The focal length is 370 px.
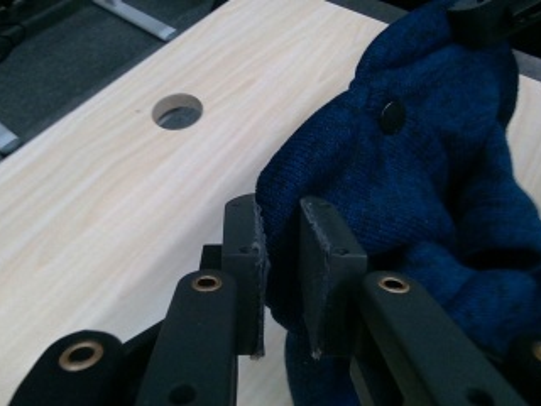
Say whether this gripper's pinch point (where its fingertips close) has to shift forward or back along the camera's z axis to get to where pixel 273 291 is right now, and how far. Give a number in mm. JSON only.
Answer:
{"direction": "back", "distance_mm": 17}

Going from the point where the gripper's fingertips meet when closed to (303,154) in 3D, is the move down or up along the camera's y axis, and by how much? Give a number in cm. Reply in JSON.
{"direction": "up", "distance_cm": 2.0}

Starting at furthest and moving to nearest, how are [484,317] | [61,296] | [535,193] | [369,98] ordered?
[535,193]
[61,296]
[369,98]
[484,317]

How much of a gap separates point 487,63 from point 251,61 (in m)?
0.27

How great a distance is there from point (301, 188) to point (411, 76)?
0.08 metres

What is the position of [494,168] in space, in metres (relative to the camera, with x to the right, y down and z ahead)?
(0.092, -0.014, 0.156)

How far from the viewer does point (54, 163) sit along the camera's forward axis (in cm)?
31.4

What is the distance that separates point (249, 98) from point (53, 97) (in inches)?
49.22

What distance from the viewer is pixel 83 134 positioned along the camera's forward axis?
1.093 ft

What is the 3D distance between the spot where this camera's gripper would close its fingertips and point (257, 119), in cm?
25.1

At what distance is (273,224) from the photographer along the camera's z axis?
95mm

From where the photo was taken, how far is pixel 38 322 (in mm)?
242

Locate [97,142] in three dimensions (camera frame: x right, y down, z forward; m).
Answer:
(-0.160, -0.056, 0.329)

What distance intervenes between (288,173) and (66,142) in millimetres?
306

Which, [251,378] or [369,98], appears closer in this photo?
[369,98]

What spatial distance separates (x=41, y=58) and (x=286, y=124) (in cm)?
150.3

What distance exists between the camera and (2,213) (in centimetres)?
28.5

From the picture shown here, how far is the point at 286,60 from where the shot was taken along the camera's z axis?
395 millimetres

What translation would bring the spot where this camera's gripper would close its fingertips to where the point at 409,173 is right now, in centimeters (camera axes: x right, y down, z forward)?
(4.9, -1.8, 2.3)

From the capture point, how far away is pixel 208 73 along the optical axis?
15.02 inches

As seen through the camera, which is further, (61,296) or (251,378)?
(61,296)

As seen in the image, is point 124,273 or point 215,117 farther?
point 215,117

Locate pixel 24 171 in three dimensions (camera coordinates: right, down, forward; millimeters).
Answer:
(-217, -28, 308)

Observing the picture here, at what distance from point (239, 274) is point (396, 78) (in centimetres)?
10.7

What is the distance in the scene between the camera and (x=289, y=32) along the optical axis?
418 mm

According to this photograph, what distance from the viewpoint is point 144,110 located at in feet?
1.15

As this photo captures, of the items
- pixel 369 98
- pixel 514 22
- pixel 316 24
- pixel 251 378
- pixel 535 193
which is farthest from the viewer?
pixel 316 24
